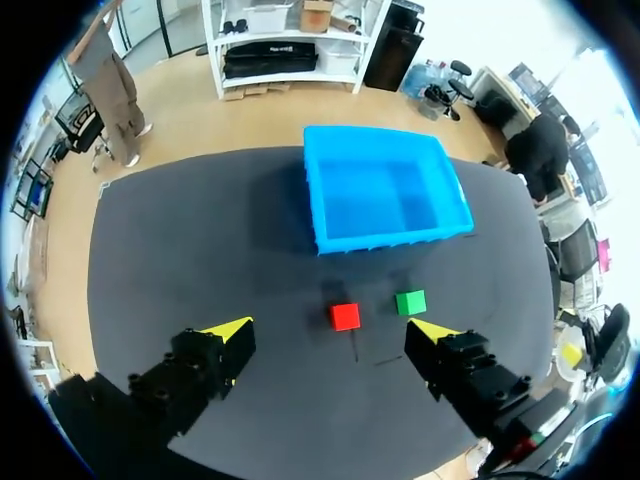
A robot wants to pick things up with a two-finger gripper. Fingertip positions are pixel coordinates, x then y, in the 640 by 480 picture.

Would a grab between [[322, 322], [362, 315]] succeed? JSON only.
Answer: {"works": true}

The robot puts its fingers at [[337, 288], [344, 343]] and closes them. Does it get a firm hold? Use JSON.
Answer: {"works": true}

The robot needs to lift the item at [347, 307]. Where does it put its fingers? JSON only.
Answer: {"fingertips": [[321, 317], [361, 314]]}

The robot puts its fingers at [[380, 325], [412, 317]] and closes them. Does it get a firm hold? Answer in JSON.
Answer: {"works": false, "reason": "finger_hits_object"}

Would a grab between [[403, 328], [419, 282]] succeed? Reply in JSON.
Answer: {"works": true}

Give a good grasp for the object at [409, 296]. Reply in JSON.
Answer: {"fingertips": [[399, 285], [412, 321]]}

